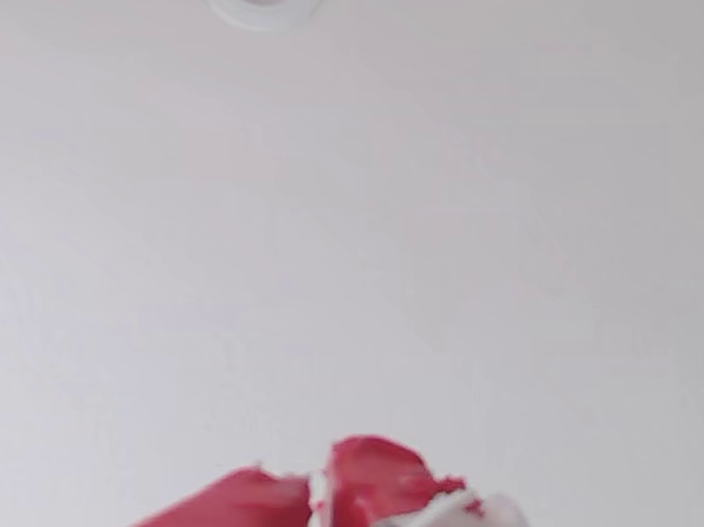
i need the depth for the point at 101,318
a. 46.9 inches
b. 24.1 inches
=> a
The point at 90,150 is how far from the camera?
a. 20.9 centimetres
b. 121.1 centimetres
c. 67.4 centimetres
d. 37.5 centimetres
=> b
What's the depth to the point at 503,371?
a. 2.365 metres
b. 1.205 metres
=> b
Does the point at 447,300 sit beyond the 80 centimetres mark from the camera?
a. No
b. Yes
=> b
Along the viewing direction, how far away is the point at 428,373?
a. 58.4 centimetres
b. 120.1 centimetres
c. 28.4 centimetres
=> b
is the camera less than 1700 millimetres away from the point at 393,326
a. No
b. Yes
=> b
